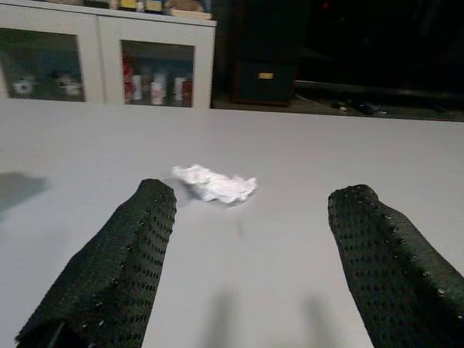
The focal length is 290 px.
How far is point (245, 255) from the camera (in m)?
0.252
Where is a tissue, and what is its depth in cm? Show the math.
Pixel: (215, 183)
Edges: (173, 176), (250, 194)
Span in pixels = sqrt((250 - 173)^2 + (194 - 176)^2) = 79 px
Actual span: about 9.8 cm
Distance from the camera = focal length * actual span / span in pixels = 290 * 9.8 / 79 = 36.0 cm
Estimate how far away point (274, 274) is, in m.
0.236
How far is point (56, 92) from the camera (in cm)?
106.7
